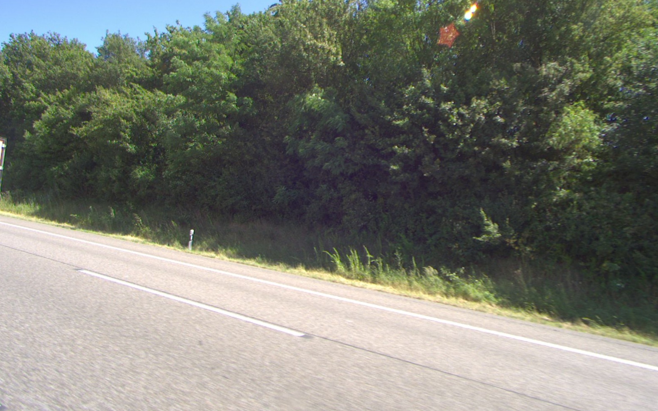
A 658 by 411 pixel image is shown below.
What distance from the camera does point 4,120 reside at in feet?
127

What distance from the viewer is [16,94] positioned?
39.1 m

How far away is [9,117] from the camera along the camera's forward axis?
4525 cm

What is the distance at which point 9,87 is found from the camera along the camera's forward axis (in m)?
39.0

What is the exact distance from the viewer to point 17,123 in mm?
40892

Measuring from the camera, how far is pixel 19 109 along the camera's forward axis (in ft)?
134

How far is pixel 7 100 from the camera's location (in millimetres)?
39242

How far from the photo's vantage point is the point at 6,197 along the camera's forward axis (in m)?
18.0

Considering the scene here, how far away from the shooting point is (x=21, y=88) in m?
40.1
